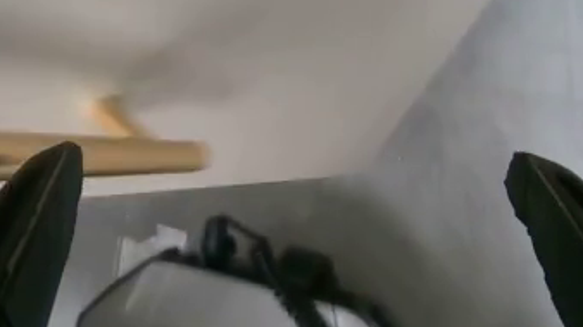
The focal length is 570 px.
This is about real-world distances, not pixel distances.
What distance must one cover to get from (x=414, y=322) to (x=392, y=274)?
2.54 inches

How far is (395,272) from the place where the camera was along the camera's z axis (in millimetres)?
714

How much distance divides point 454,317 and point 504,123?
239 mm

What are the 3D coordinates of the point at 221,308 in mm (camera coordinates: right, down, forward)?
(-70, 145, 556)

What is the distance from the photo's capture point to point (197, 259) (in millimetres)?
584

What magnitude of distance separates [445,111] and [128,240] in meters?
0.502

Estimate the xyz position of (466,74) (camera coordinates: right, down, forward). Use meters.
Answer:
(0.210, -0.107, 0.697)

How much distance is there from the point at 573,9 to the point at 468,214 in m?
0.261

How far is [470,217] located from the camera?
0.683m

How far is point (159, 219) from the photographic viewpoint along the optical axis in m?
0.833

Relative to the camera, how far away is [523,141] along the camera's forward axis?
26.42 inches

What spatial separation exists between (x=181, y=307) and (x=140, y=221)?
0.320 metres

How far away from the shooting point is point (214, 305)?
1.831ft

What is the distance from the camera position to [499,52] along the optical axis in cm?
68.7

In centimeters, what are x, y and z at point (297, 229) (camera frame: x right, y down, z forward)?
(0.7, 9.0, 76.0)

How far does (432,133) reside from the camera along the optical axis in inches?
27.83

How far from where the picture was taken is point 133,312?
57.5 centimetres

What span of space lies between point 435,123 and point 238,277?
31.7cm
